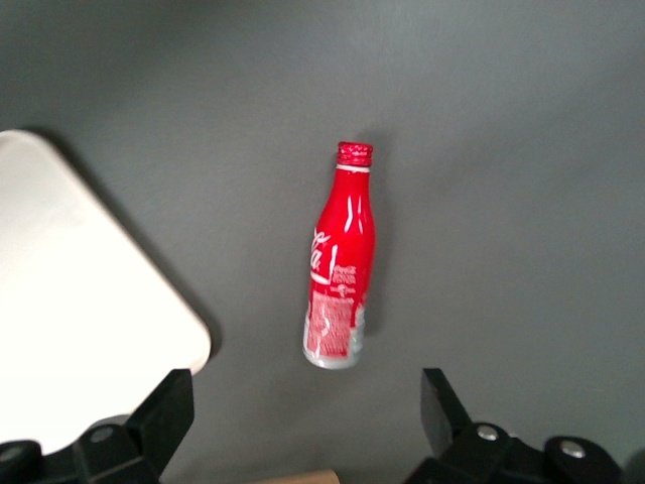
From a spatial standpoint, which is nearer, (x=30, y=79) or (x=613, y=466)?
(x=613, y=466)

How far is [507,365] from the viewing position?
0.372 meters

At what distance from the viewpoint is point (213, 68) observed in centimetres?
31.1

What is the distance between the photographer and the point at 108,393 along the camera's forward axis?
0.380 meters

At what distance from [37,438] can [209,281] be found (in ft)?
0.826

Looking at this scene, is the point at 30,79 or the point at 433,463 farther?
the point at 30,79

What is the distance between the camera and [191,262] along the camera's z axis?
352mm

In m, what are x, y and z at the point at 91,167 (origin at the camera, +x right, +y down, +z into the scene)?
(-0.202, -0.064, 0.330)

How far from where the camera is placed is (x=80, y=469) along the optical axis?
8.4cm

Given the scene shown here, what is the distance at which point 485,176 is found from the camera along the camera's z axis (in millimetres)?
330

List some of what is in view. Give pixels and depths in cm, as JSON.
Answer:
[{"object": "coke bottle", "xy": [342, 266], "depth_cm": 29.7}, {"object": "cream tray", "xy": [71, 303], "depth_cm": 35.8}]

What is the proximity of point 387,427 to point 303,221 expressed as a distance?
0.226 m

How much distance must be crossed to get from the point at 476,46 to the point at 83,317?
41.7 cm

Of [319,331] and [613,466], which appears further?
[319,331]

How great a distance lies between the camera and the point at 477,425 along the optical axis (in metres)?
0.099

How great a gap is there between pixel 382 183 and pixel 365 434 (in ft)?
0.829

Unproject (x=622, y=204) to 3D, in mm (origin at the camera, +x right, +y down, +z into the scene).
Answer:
(256, -33, 334)

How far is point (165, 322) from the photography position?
0.361 metres
